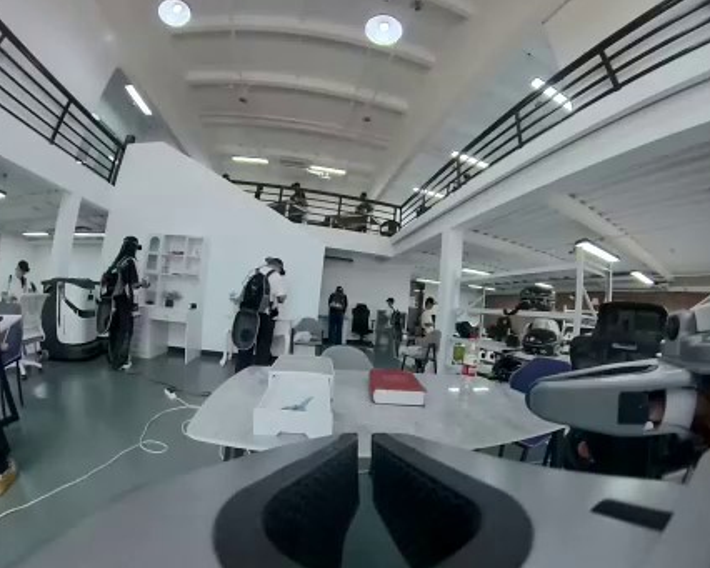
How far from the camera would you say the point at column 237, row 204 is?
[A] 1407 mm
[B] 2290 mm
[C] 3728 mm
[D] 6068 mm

[C] 3728 mm

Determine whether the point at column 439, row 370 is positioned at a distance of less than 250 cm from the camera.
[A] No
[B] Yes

[A] No

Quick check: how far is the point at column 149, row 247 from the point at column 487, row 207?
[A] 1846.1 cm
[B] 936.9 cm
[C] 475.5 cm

[C] 475.5 cm

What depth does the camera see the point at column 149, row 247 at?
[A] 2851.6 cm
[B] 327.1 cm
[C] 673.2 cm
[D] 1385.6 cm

[B] 327.1 cm

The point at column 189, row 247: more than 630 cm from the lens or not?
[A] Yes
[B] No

[B] No

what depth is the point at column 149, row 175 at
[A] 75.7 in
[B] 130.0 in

[B] 130.0 in

